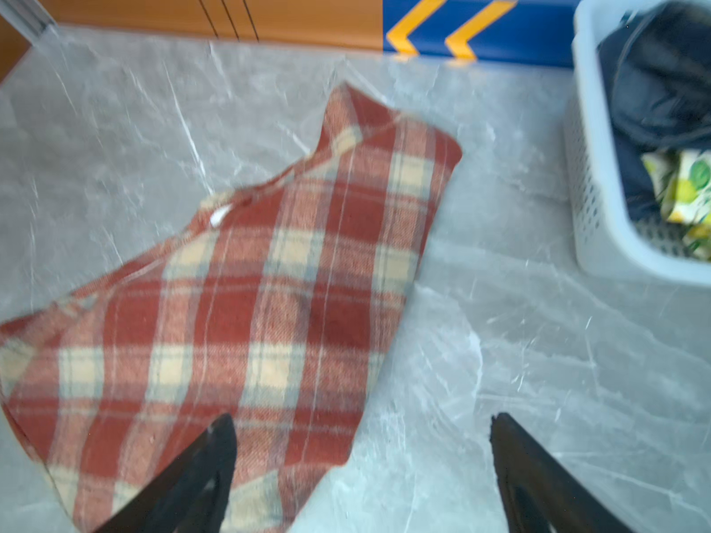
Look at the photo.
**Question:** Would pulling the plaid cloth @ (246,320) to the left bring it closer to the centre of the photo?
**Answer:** no

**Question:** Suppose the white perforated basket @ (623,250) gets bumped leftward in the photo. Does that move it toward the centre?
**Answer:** yes

